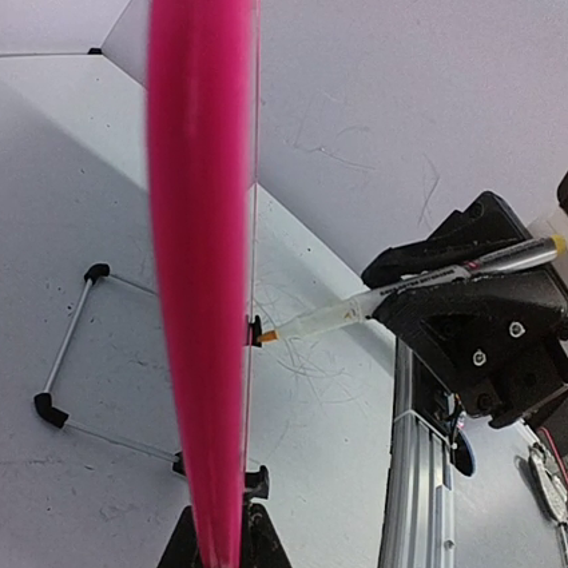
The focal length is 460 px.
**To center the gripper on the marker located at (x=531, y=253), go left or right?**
right

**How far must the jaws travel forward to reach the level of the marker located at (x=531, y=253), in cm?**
around 8.4 centimetres

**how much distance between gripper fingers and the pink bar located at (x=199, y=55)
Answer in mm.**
around 94 millimetres

